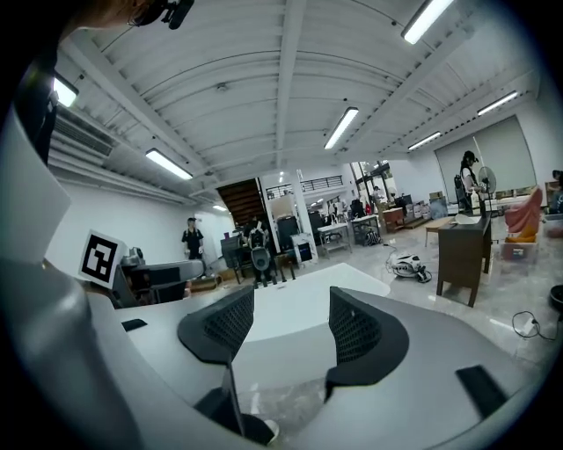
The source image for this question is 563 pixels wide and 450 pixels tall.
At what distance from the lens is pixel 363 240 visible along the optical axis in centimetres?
353.1

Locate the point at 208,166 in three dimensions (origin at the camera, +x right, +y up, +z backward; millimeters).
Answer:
(-1697, 1229, -2435)

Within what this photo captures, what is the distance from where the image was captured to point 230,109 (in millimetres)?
1433

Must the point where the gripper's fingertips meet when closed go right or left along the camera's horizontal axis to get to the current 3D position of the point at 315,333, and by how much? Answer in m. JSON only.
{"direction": "right", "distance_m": 0.166}

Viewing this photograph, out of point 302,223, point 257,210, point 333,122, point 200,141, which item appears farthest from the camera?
point 257,210

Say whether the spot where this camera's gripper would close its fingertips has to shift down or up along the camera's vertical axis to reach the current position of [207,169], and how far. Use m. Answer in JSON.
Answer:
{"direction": "up", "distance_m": 1.211}

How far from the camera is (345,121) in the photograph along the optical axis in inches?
69.29

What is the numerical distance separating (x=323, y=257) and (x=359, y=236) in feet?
4.297

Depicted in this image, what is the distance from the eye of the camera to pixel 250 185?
13.377ft

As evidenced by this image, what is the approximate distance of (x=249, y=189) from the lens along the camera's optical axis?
4.229m

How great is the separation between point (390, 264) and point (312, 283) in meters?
1.863

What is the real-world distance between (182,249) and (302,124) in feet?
14.496

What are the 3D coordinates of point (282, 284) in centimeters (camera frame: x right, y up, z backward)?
(-5.5, -61.0, -128.1)

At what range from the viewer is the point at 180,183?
2913 mm

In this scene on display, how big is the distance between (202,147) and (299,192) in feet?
8.345

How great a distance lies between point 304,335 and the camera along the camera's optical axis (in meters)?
0.640

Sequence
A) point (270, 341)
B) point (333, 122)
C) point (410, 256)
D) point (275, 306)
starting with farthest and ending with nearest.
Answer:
point (333, 122)
point (410, 256)
point (275, 306)
point (270, 341)

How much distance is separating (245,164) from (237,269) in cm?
270.4

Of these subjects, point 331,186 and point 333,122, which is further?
point 331,186

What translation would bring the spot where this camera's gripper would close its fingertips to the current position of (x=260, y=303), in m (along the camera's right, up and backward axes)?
(-0.226, -0.624, -0.916)

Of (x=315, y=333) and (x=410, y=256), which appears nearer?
(x=315, y=333)

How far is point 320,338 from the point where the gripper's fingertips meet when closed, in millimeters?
864

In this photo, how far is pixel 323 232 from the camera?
3.396 m

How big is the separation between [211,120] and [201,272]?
2.328 meters

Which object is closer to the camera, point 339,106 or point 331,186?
point 339,106

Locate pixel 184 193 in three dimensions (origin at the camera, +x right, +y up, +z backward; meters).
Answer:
(-3.242, 0.958, -3.476)

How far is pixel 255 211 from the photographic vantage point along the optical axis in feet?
15.768
